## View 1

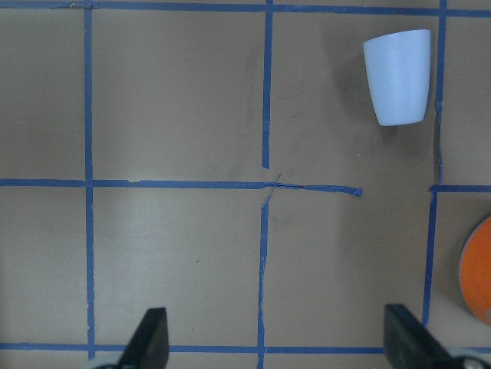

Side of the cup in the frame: right.
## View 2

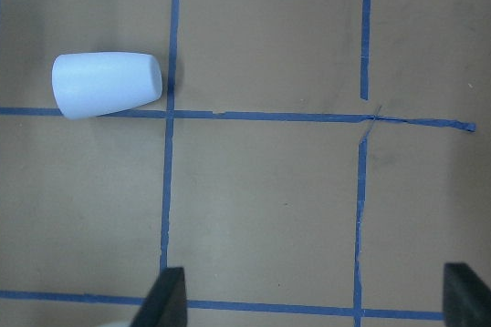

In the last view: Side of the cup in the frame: left.
